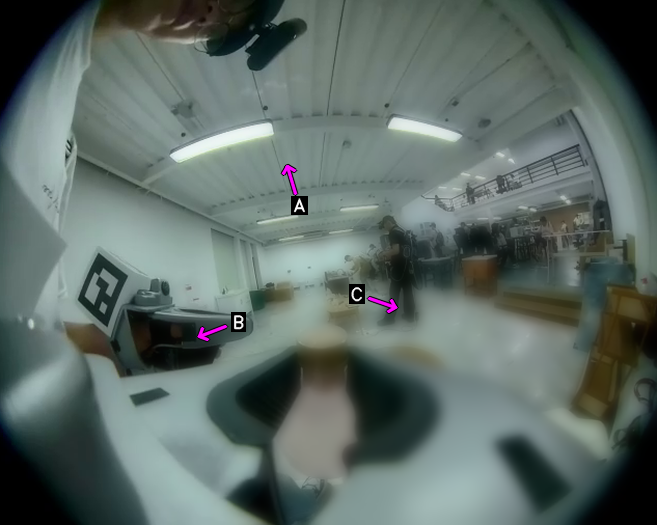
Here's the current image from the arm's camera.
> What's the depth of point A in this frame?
Roughly 7.8 ft from the viewpoint.
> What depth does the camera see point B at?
It's about 0.3 ft away.
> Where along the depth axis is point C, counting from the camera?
About 7.4 ft from the camera.
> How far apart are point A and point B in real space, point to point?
Somewhere around 9.5 ft.
